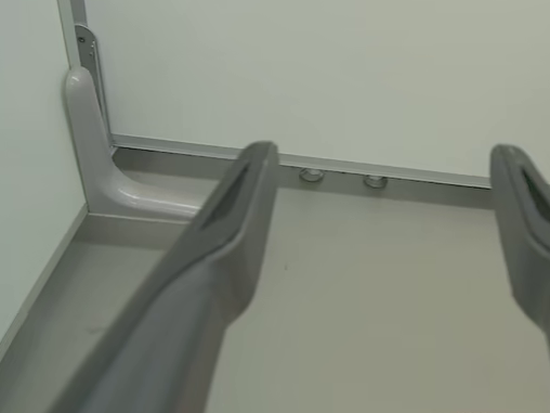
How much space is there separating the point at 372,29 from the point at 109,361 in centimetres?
60.6

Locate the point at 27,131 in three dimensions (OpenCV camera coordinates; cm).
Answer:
(-22.1, -6.9, 51.0)

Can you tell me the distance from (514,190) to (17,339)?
0.65 metres

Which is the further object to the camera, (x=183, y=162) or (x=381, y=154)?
(x=183, y=162)

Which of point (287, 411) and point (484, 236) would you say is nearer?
point (287, 411)

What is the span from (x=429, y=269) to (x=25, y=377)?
0.49 metres

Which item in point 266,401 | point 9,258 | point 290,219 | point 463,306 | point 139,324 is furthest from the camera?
point 290,219

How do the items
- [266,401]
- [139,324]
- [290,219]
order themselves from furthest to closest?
[290,219] > [266,401] > [139,324]

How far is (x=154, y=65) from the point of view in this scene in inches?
26.89

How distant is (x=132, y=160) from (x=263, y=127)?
230mm

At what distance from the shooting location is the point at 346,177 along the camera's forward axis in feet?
2.82

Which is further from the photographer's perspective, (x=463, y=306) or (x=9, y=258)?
(x=463, y=306)

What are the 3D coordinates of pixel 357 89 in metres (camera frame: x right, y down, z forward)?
(0.108, -0.153, 0.671)

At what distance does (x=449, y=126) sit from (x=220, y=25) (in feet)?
1.08

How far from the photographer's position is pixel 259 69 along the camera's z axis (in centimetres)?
66.9

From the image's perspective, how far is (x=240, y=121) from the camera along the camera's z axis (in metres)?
0.73

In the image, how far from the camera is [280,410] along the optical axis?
1.927ft

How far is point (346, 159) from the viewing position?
2.465 feet

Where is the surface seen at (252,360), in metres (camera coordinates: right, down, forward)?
(-0.021, 0.169, 0.626)

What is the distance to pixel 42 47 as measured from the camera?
19.83 inches

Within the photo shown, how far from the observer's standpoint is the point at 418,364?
622 mm

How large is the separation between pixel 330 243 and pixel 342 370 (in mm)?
188

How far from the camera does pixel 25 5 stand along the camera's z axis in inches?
18.29
